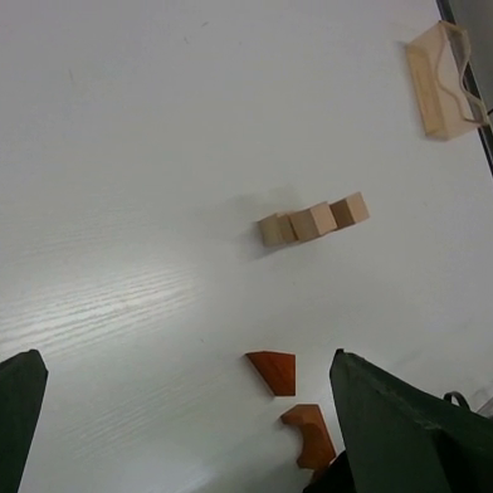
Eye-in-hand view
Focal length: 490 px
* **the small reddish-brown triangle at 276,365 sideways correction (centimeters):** 8 right
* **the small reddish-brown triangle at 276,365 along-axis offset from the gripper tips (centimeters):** 18
